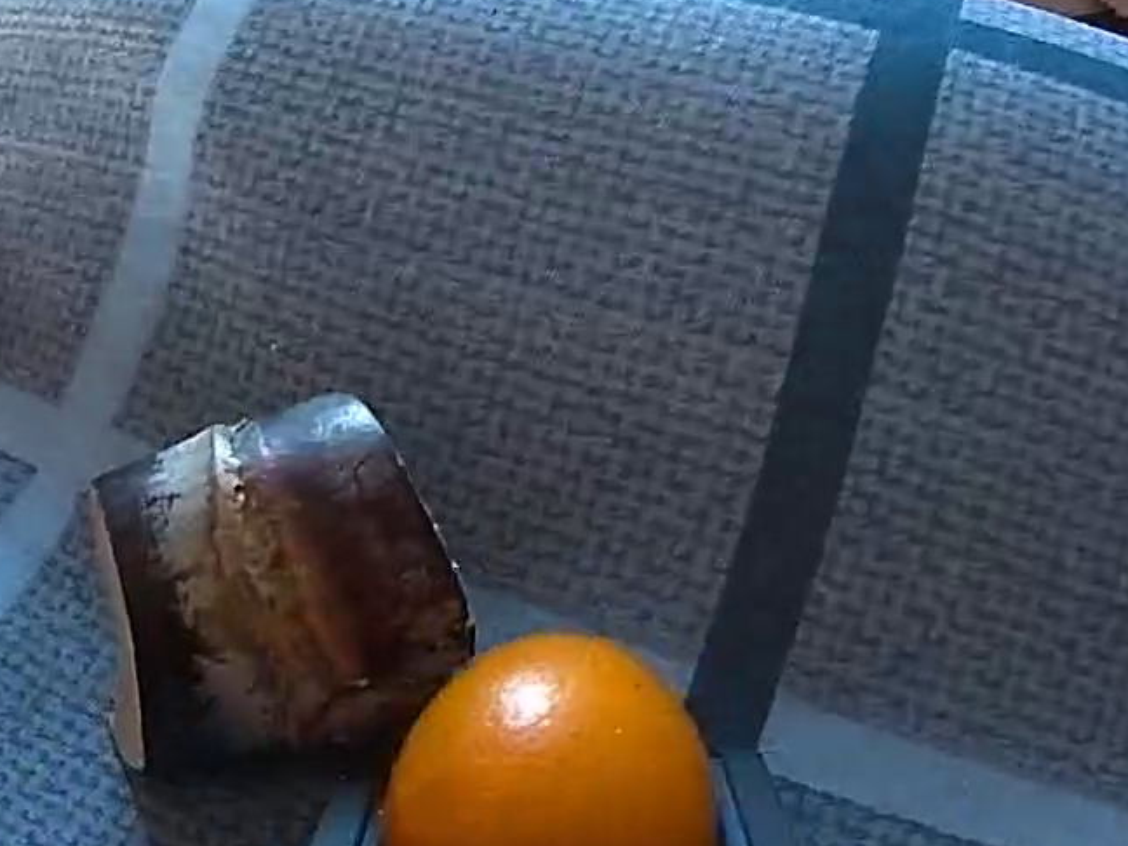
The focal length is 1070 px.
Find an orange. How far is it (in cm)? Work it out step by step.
Location: (545, 794)
Opposite edges: (382, 814), (714, 814)
Apparent span = 714 - 382 = 332 px
Actual span ≈ 3.2 cm
Depth = focal length · actual span / apparent span = 1070 · 3.2 / 332 = 10.3 cm
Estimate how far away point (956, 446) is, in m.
0.129
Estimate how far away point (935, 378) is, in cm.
12.9
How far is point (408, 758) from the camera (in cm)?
10.5
